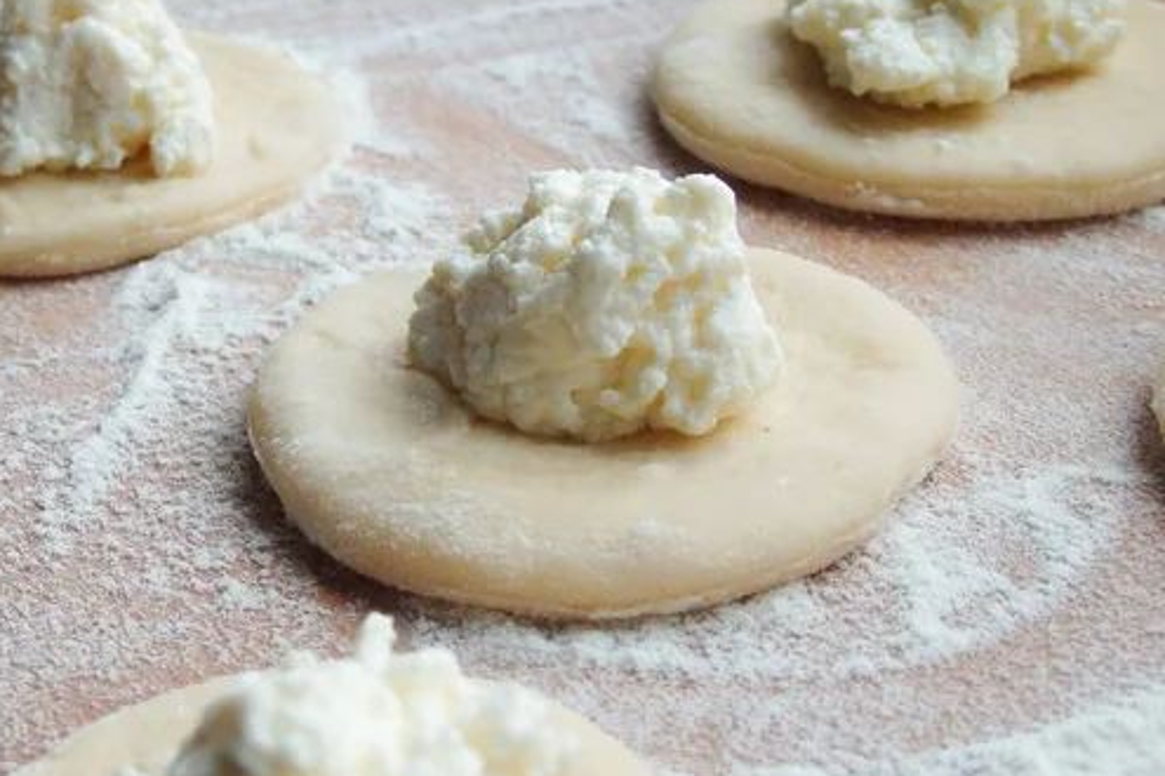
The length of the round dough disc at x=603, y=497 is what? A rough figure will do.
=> 8 centimetres.
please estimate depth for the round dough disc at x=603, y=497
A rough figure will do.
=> It's 30 centimetres away.
